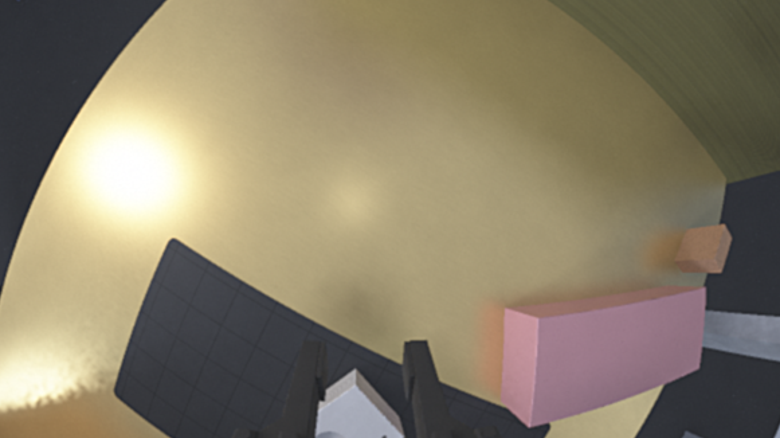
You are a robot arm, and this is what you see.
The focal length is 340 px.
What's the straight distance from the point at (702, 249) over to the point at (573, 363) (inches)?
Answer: 10.0 inches
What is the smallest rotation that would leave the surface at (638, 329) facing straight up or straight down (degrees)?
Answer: 0°
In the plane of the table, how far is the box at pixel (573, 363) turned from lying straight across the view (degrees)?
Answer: 1°
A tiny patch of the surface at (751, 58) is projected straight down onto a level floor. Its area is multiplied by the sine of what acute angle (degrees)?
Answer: 0°
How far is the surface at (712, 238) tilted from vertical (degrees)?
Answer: 1°
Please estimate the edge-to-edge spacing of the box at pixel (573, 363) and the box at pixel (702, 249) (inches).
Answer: 1.3 inches
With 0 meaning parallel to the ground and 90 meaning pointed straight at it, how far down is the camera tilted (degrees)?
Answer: 81°
